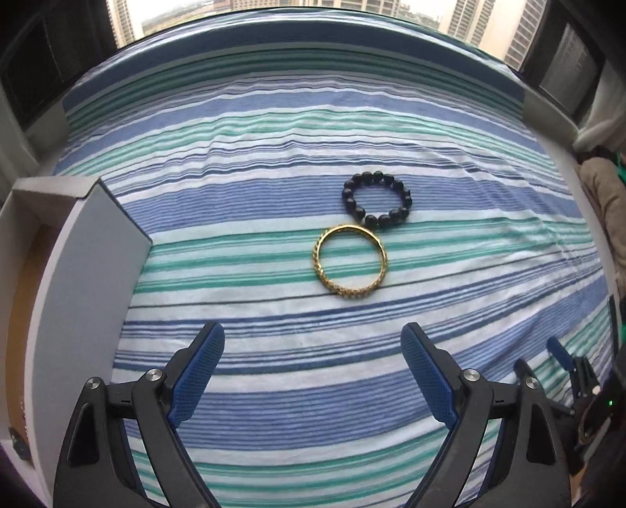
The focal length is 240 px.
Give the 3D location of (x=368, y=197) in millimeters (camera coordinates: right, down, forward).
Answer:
(57, -60, 228)

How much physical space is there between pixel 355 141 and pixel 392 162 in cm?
5.3

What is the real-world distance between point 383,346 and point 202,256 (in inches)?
6.53

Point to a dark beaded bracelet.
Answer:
(378, 199)

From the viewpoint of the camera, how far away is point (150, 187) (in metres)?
0.23

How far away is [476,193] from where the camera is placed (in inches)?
9.81

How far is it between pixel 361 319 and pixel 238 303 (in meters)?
0.10

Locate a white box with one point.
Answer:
[90, 274]

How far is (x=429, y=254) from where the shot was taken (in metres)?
0.21

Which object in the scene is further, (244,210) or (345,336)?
(244,210)

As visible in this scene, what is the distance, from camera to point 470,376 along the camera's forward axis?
6.5 cm

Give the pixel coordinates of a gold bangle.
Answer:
(350,263)

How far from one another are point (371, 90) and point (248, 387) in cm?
46.1

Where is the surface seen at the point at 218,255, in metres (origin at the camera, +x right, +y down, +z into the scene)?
(-0.079, -0.002, 0.196)

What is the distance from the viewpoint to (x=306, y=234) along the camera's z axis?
209 millimetres

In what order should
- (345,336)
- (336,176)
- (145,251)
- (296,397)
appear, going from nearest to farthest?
(296,397) → (345,336) → (145,251) → (336,176)

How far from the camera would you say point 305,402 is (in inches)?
5.95

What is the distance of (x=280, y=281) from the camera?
19.0cm

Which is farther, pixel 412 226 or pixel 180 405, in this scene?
pixel 412 226

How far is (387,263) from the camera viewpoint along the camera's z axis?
0.653 ft
